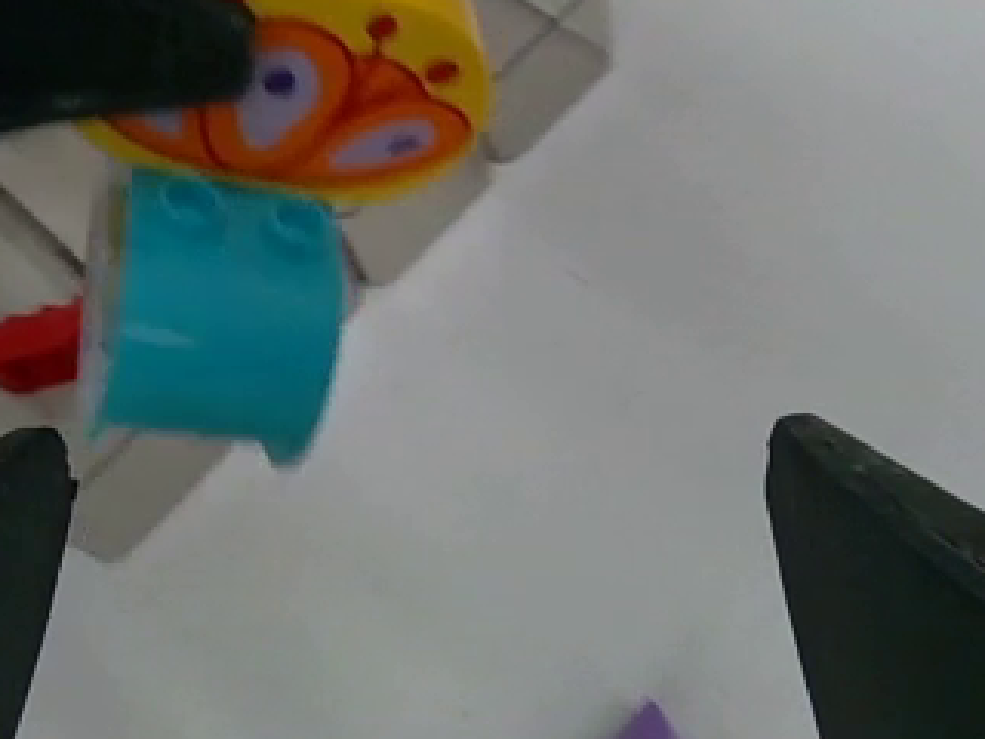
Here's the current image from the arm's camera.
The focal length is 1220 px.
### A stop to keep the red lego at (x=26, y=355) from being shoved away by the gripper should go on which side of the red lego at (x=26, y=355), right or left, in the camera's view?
Left

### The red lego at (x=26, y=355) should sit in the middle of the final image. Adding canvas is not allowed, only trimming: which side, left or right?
Right

